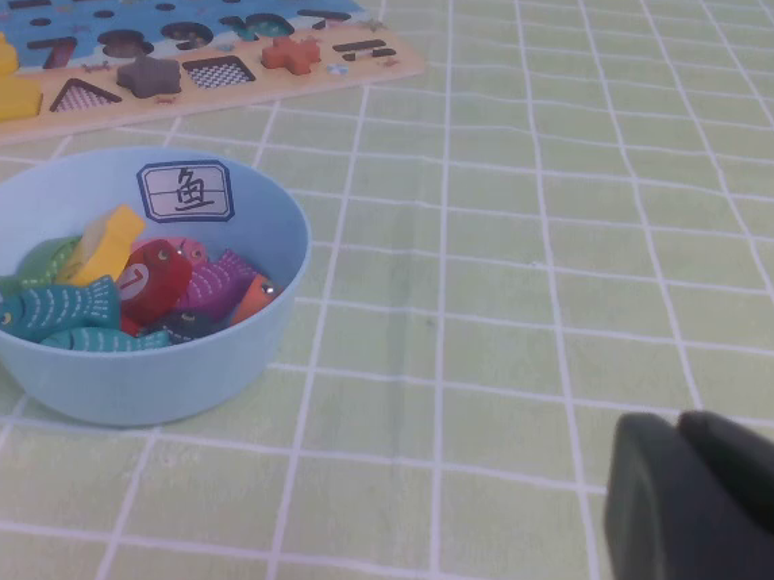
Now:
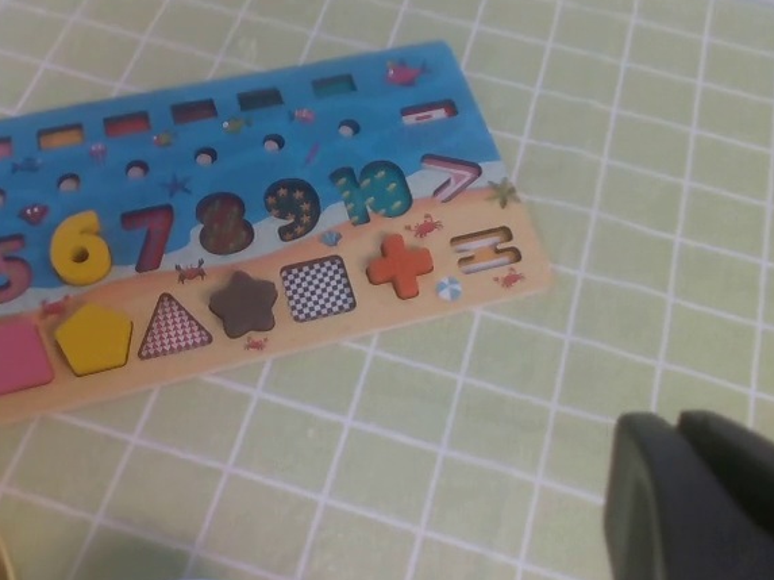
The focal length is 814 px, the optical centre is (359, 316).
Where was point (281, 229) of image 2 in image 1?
[179, 44]
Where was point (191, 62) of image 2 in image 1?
out of view
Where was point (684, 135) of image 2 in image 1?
[510, 2]
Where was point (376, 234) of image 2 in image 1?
[266, 47]
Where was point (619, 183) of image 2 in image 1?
[466, 23]
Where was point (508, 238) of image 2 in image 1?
[382, 44]
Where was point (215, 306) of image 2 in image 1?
[122, 80]
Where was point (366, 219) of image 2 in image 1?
[256, 38]
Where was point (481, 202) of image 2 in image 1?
[354, 29]
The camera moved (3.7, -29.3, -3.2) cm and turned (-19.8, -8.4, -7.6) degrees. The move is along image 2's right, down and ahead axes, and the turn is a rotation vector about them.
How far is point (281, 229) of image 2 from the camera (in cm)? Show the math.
Match in image 1: (179, 44)
Lens distortion: small
Without the rotation = (179, 44) rotated by (19.8, 8.4, 7.6) degrees = (343, -335)
Shift in y = -335 − 229 = -564 px
Pixels from centre = -335 − 316 = -651 px
Depth = (focal length × move down − pixels from centre × move ahead) / shift = (814 × (-29.3) − (-651) × (-3.2)) / (-564) = (-23850.2 − 2083.2) / (-564) = -25933.4 / (-564) = 46.0 cm
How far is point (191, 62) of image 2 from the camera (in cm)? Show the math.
Match in image 1: out of view, so can't triangulate
Estimated depth ≈ 52.5 cm
